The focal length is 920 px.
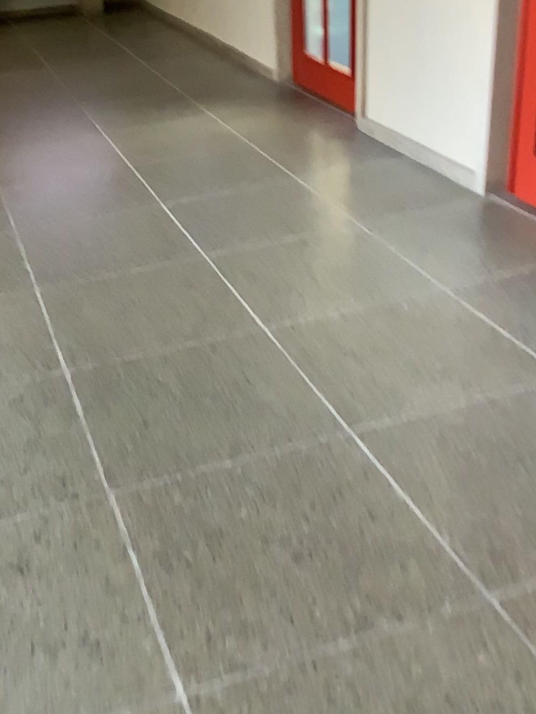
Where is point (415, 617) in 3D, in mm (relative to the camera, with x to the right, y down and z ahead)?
(308, 545, 2010)

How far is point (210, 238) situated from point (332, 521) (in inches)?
72.4

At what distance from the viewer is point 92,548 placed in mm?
2236

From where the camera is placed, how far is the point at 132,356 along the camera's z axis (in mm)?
3025

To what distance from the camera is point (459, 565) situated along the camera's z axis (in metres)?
2.14

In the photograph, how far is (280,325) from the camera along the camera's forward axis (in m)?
3.15

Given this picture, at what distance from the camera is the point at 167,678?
74.5 inches

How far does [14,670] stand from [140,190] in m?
2.88

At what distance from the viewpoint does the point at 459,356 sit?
2939 mm

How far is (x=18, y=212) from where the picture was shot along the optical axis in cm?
425

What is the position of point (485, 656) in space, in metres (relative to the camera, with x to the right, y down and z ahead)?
(0.43, 0.59, 1.92)

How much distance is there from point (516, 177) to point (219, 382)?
187 centimetres

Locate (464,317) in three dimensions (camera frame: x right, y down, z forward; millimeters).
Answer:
(659, -138, 3155)

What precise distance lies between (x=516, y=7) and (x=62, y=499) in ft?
8.91

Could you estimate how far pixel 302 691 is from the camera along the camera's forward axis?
1.86 m

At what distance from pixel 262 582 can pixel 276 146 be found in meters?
3.23

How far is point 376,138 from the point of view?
493cm

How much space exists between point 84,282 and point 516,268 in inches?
64.2
